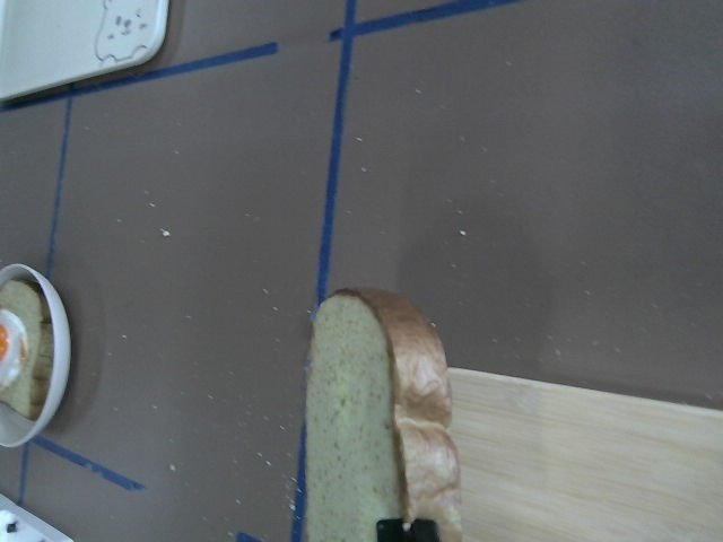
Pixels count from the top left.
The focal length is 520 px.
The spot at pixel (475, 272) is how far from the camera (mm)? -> 331
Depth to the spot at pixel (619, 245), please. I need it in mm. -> 288
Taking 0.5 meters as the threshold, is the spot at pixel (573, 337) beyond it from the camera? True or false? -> false
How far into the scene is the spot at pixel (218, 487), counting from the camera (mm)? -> 432
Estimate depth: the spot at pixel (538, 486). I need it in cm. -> 28.6
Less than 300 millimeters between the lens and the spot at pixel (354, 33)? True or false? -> false
